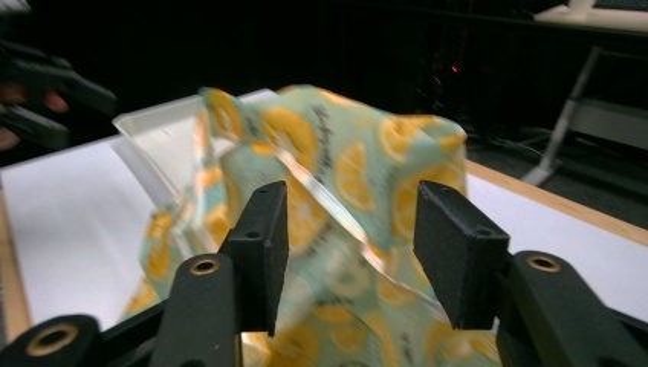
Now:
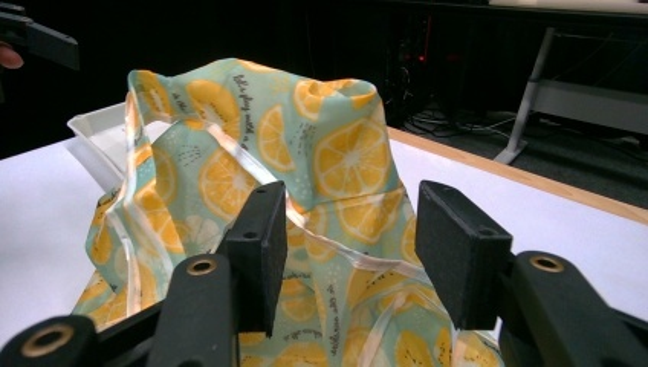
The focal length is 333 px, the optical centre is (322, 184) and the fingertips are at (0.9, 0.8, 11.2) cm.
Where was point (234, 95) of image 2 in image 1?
[313, 127]
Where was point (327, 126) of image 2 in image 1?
[412, 168]
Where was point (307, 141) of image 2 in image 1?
[391, 183]
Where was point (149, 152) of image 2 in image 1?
[219, 175]
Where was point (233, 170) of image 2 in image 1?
[297, 199]
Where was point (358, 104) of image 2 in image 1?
[445, 147]
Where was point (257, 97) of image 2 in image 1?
[338, 131]
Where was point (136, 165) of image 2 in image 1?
[206, 188]
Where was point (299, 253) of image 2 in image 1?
[367, 292]
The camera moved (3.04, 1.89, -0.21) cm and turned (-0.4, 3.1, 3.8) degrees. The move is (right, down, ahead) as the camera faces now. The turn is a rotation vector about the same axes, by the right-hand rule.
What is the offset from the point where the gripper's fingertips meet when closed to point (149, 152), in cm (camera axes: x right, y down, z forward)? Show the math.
Same point in image 1: (219, 175)
Lens distortion: small
With the camera's turn undone = (219, 175) rotated by (0.4, -3.1, -3.8) degrees = (198, 180)
Shift in x = 198 - 149 = 49 px
Pixels from centre = 198 - 322 = -124 px
Depth = (focal length * move right - pixels from centre * move ahead) / shift = (333 * 3.04 - (-124) * (-0.21)) / 49 = (1012.32 - 26.04) / 49 = 986.28 / 49 = 20.1 cm
Right of the camera ~ -10.6 cm
Down from the camera ~ -2.0 cm
Offset = (right, down, depth) - fingertips = (-10.6, -2.0, 20.1) - (0.9, 0.8, 11.2) = (-11.5, -2.8, 8.9) cm
Between the fingers? no
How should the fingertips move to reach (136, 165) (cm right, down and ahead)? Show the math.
Same point in image 1: (206, 188)
Lens distortion: small
With the camera's turn undone = (206, 188) rotated by (0.4, -3.1, -3.8) degrees = (186, 194)
Shift in x = 186 - 136 = 50 px
Pixels from centre = 186 - 322 = -136 px
Depth = (focal length * move right - pixels from centre * move ahead) / shift = (333 * 3.04 - (-136) * (-0.21)) / 50 = (1012.32 - 28.56) / 50 = 983.76 / 50 = 19.7 cm
Right of the camera = (x - centre x) * depth / focal length = (136 - 322) * 19.7 / 333 = -11.0 cm
Down from the camera = (y - centre y) * depth / focal length = (165 - 184) * 19.7 / 333 = -1.1 cm
Offset = (right, down, depth) - fingertips = (-11.0, -1.1, 19.7) - (0.9, 0.8, 11.2) = (-11.9, -1.9, 8.5) cm
Between the fingers? no
